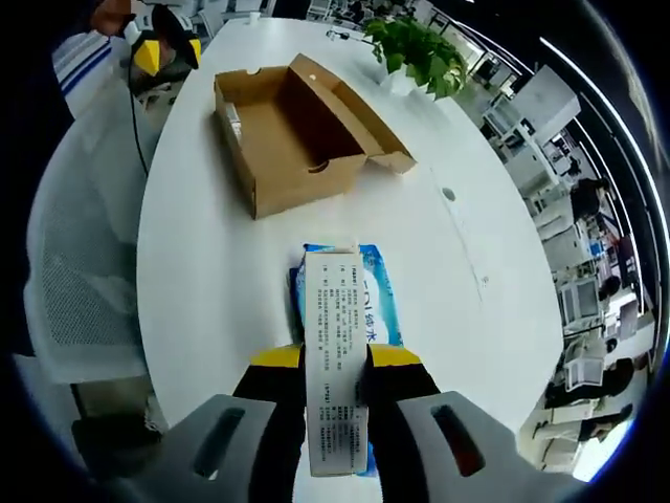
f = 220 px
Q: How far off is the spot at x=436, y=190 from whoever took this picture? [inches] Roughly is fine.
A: 17
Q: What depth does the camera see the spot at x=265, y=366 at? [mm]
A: 81
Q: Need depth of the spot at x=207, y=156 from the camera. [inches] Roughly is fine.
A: 12
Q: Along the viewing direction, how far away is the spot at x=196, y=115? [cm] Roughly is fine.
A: 33
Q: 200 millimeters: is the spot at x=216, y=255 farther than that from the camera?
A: yes
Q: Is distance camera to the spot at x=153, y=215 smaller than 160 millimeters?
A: no
